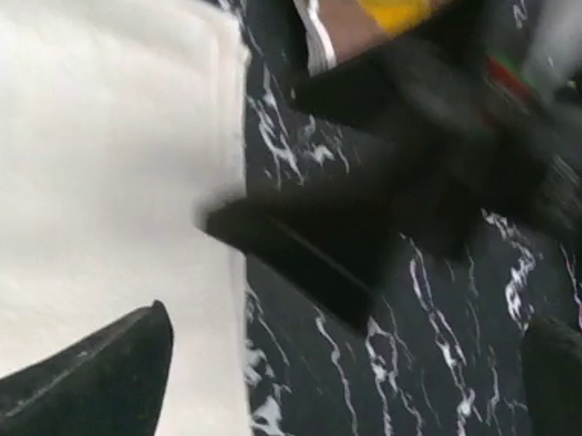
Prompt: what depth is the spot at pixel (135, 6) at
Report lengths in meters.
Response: Maybe 0.394 meters.

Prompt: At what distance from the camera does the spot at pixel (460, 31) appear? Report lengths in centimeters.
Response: About 26.9 centimeters from the camera.

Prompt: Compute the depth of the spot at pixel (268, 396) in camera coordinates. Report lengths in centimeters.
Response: The spot at pixel (268, 396) sits about 38.5 centimeters away.

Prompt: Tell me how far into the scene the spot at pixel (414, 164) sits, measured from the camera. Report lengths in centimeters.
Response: 19.6 centimeters.

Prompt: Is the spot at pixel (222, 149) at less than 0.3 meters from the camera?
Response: no

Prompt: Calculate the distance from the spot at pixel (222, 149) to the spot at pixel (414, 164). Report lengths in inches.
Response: Roughly 8.9 inches.

